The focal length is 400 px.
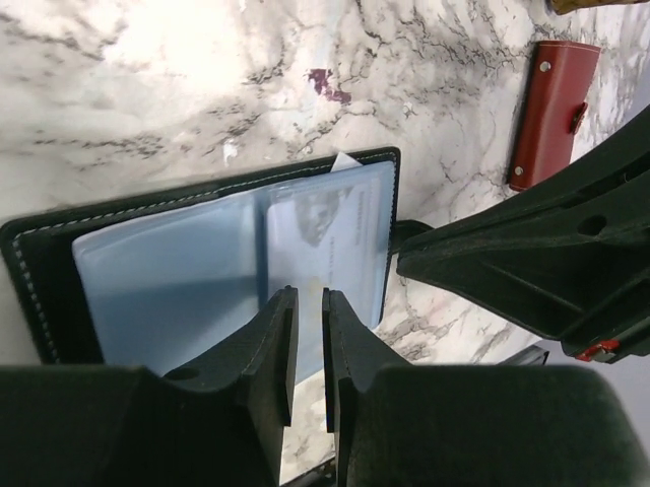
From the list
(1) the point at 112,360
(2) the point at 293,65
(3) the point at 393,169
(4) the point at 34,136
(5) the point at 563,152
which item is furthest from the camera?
(5) the point at 563,152

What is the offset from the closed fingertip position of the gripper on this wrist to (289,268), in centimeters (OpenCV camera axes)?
(-0.8, -1.1, 0.9)

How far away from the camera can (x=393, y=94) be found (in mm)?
185

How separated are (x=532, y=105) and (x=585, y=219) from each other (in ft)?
0.576

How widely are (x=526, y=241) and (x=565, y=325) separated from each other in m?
0.050

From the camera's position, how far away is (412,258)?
183mm

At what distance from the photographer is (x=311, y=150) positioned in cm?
16.0

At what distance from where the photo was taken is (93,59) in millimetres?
99

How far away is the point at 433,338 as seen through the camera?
1.020 feet

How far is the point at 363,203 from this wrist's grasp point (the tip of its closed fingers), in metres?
0.055

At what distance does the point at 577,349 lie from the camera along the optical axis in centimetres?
17.2

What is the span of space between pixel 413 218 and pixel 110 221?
0.165m

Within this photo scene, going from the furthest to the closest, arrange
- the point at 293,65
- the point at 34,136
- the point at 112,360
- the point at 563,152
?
the point at 563,152, the point at 293,65, the point at 112,360, the point at 34,136

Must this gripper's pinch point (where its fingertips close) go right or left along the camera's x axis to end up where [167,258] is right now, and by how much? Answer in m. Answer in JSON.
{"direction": "left", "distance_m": 0.044}

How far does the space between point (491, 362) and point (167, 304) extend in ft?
1.376

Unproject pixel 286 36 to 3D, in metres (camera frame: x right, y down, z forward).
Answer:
(-0.014, -0.073, 0.135)

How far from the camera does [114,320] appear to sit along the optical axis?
118mm

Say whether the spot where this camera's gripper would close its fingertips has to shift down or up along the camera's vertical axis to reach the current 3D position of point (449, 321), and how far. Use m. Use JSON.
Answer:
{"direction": "down", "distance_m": 0.041}

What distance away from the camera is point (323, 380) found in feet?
0.721

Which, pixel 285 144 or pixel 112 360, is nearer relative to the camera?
pixel 112 360

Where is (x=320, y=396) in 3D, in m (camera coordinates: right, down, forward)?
(-0.005, 0.083, 0.223)

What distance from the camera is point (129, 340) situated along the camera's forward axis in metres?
0.123

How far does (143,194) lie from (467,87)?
192mm

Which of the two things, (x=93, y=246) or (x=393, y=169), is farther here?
(x=393, y=169)

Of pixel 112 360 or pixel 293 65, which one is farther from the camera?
pixel 293 65

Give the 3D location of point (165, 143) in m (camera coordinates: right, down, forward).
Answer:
(-0.049, -0.031, 0.118)

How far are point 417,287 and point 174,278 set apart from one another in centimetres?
17.6
